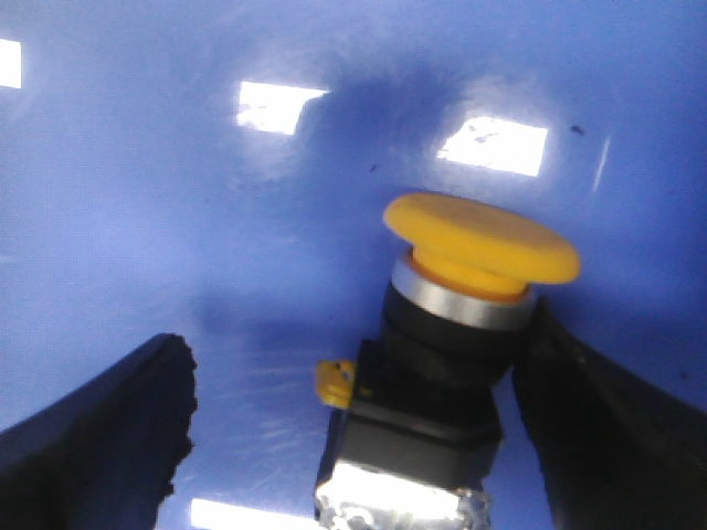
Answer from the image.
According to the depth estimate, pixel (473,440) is 107 mm from the camera.
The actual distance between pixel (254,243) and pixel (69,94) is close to 56 mm.
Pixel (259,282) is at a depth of 135 mm.
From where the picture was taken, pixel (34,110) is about 132 mm away.
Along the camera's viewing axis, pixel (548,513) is 142 mm out.
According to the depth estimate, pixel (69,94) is 130 mm from the camera.
